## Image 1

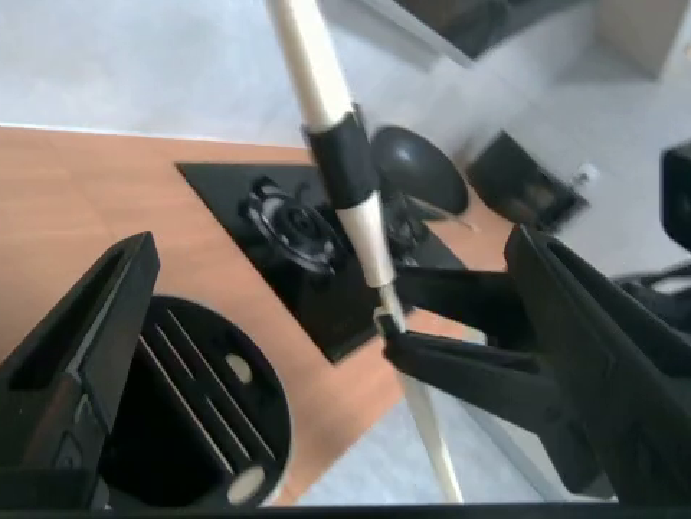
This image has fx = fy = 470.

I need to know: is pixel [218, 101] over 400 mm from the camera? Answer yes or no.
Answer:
Yes.
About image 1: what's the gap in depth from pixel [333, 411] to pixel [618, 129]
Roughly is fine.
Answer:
1456 mm.
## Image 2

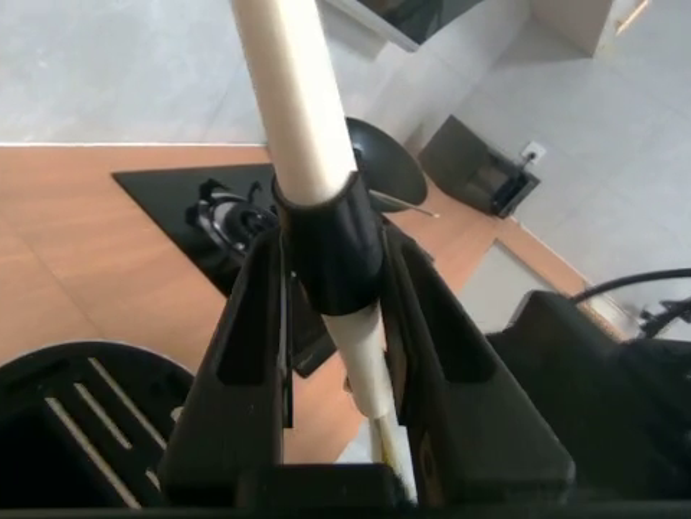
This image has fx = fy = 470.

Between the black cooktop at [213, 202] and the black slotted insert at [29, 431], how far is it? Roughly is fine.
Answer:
629 mm.
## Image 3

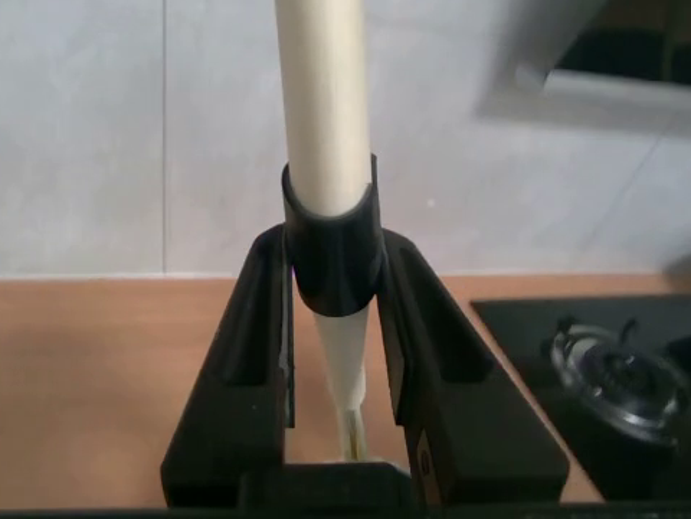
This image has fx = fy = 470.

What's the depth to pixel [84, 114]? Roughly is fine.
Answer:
553 mm.
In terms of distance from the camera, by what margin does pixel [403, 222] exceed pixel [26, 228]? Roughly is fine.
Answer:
163 mm.
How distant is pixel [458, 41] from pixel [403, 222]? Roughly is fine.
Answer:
278 mm.
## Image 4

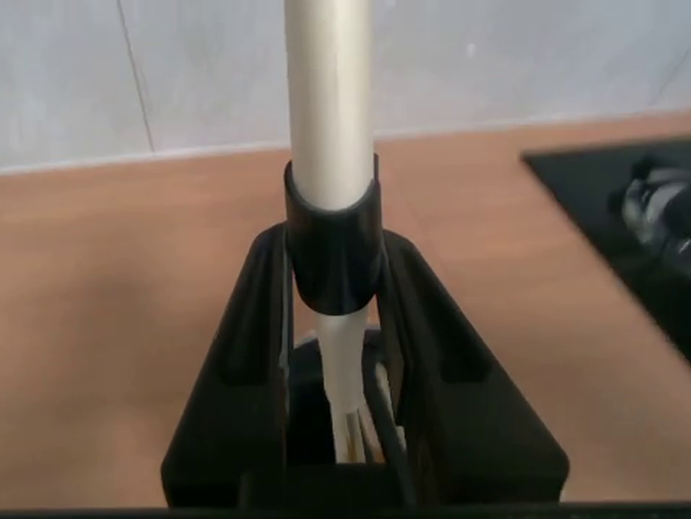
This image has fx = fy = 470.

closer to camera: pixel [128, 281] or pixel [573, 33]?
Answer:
Pixel [128, 281].
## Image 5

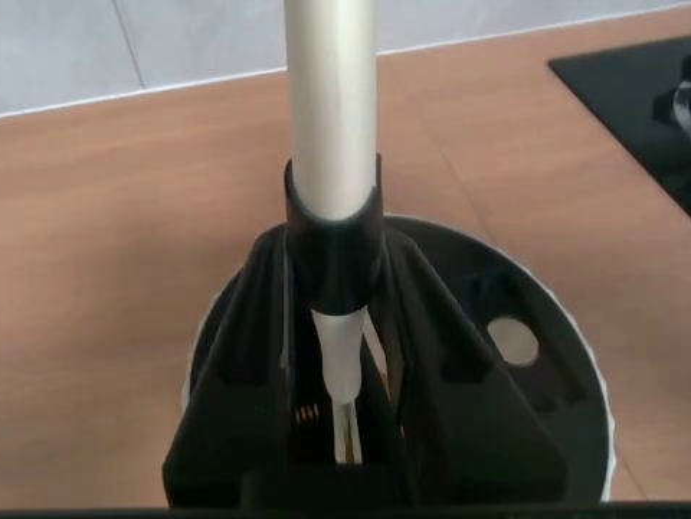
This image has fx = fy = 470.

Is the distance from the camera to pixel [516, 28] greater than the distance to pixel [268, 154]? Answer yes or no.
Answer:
Yes.
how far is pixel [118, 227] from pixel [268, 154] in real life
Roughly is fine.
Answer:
183 mm.
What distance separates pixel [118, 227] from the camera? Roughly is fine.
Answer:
456 mm.
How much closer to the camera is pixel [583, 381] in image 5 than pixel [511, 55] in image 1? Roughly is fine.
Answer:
1417 mm.
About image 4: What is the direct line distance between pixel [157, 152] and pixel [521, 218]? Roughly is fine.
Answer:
481 mm.
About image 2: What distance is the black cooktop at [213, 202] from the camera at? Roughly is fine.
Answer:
780 mm.
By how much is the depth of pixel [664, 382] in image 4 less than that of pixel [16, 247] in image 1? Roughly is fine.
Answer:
67 mm.
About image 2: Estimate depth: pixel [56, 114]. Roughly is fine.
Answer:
634 mm.
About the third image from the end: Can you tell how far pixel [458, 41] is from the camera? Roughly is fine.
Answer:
604 mm.
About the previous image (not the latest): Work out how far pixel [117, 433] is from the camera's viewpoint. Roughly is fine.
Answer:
386 mm.
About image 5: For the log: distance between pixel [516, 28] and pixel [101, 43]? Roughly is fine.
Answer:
552 mm.
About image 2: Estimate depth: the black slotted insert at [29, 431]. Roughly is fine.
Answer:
182 mm.
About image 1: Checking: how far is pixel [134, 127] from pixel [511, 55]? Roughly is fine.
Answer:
1304 mm.
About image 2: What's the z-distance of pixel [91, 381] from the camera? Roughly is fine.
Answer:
205 mm.
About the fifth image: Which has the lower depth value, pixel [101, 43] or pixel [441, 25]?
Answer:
Pixel [101, 43].
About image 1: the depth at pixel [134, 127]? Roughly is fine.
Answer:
752 mm.
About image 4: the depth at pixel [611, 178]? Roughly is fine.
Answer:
626 mm.
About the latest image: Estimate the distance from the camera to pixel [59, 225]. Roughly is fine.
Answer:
448 mm.
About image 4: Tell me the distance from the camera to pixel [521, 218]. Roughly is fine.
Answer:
574 mm.
